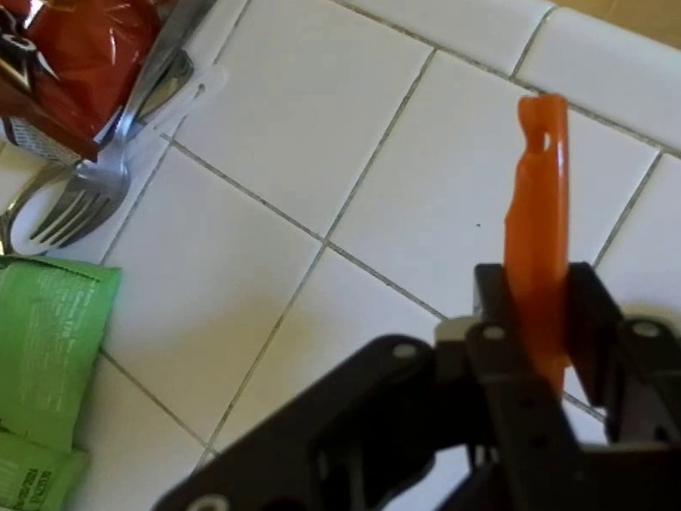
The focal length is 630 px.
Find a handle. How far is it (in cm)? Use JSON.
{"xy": [534, 254], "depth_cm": 15.7}
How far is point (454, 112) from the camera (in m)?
0.29
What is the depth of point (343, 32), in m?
0.32
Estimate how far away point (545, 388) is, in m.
0.10
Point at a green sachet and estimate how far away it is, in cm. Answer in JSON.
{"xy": [36, 299], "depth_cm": 32.6}
